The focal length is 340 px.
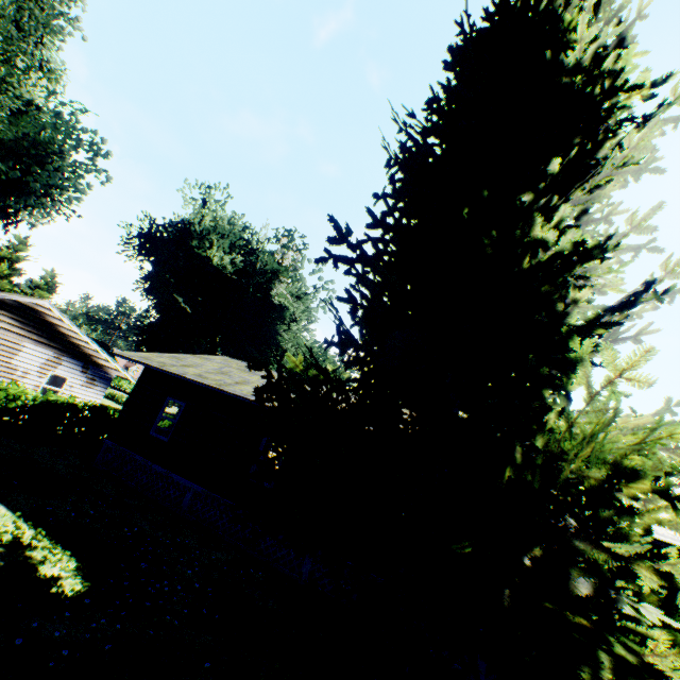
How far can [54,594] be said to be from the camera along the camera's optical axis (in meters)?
5.96

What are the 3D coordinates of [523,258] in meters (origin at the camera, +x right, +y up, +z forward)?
(2.73, 1.21, 5.07)

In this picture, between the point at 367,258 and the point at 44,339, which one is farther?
the point at 44,339

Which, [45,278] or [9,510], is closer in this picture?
[9,510]

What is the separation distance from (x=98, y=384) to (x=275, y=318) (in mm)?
13878

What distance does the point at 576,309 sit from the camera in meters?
5.26

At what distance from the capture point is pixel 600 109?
7039 mm

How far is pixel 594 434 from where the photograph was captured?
377 cm

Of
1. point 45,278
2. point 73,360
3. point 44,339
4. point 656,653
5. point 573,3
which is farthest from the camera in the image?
point 45,278

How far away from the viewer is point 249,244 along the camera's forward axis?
1277 inches

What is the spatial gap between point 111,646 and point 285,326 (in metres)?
27.1

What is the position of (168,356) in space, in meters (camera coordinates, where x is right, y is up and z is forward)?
(-8.19, -0.79, 16.23)

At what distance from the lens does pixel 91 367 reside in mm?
19656

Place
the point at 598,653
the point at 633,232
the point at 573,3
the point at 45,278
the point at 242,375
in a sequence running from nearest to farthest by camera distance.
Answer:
1. the point at 598,653
2. the point at 633,232
3. the point at 573,3
4. the point at 242,375
5. the point at 45,278

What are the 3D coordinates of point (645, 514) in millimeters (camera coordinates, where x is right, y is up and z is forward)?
(3832, -2193, 4266)

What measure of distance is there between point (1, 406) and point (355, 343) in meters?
15.9

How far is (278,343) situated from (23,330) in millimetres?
16889

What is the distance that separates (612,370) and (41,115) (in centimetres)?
2880

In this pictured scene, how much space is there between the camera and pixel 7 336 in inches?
649

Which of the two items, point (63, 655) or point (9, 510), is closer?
point (63, 655)

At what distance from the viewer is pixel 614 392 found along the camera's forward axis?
3.70 metres

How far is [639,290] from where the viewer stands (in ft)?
21.7

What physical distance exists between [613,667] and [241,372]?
48.9 feet
